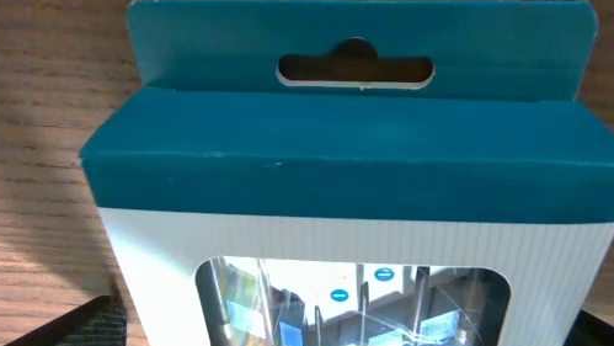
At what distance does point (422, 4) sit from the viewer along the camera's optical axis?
0.059 meters

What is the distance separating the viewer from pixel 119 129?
0.058 meters

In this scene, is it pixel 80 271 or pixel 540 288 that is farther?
pixel 80 271

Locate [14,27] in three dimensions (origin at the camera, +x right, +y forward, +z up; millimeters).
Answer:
(-50, 73, 25)

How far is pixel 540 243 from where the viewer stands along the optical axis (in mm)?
52

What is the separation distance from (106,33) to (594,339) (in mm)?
98

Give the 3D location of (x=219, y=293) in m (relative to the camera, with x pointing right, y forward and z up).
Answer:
(-0.014, 0.068, -0.020)

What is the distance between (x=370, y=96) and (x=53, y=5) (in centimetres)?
5.6

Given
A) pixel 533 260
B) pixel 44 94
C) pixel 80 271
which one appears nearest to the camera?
pixel 533 260

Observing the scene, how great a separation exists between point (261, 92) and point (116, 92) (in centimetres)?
3.0

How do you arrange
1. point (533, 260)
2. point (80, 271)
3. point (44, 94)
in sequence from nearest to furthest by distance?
point (533, 260) → point (44, 94) → point (80, 271)

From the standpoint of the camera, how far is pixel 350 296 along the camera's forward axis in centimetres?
6.5

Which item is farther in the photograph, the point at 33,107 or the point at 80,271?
the point at 80,271

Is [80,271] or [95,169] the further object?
[80,271]

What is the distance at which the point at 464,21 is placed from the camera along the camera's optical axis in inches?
2.28

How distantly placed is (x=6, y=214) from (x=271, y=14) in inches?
3.03

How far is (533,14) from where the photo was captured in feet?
0.187

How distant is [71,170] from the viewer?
86 mm

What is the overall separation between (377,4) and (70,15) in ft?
0.170

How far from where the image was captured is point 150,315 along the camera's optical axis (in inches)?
2.73

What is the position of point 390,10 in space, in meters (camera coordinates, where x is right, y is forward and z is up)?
(0.013, 0.060, 0.025)

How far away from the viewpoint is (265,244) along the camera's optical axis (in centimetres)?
5.7

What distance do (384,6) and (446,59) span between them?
12 mm
